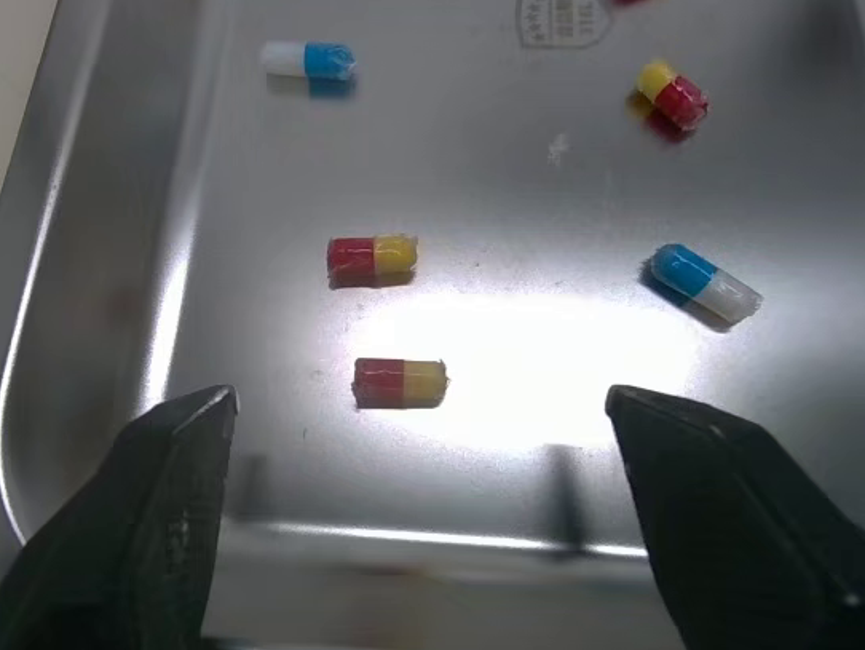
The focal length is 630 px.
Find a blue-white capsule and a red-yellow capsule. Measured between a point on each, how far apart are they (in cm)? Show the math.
Blue-white capsule: at (685, 272), depth ≈ 12.5 cm
Red-yellow capsule: at (388, 384), depth ≈ 12.6 cm
Gap across the image ≈ 6.3 cm
Depth gap = 12.6 - 12.5 = 0.1 cm
Straight-line distance = sqrt(gap across the image^2 + depth gap^2) = sqrt(6.3^2 + 0.1^2) = 6.3 cm
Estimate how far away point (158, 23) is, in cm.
14.8
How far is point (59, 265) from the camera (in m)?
0.119
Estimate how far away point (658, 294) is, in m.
0.132
